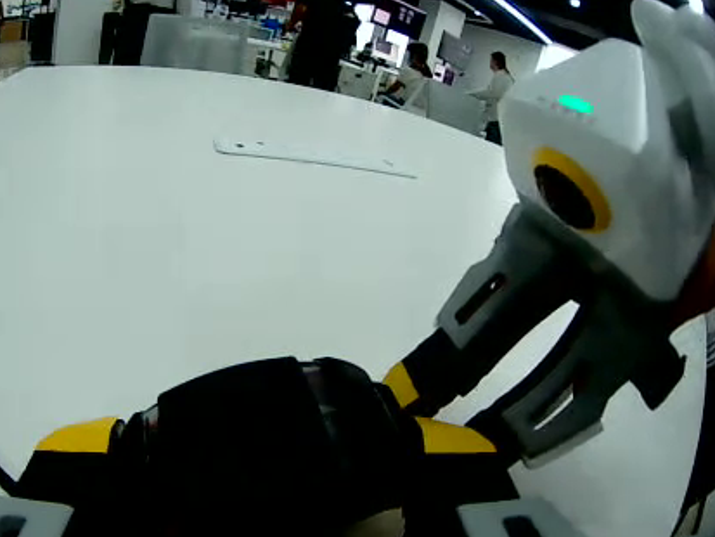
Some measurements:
| range to the point at <94, 340> (mm) | 145 |
| the case at <264, 485> distance from the point at <127, 194> (mm) | 277 |
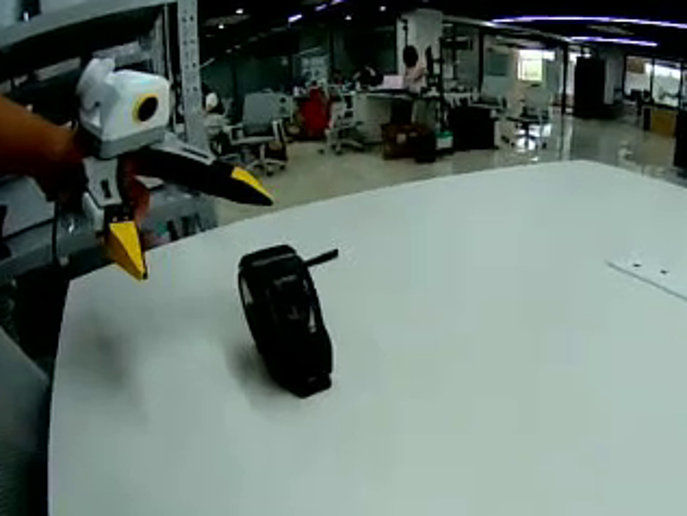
| range to the tape measure at <284, 317> (mm) | 299 |
| the point at <594, 514> distance from the point at <425, 354> (mm) | 176 |
